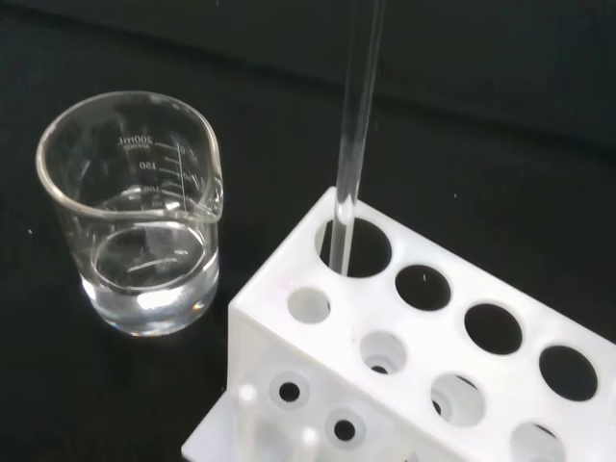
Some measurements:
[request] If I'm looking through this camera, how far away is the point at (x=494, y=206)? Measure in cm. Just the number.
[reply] 36.6
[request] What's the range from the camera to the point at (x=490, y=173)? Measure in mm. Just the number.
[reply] 382
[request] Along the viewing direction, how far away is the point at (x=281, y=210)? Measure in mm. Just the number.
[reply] 344
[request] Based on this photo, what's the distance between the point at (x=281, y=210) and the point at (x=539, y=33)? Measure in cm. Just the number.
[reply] 28.5
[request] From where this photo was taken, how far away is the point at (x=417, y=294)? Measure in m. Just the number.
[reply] 0.308
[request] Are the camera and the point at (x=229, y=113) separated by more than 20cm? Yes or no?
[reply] Yes.
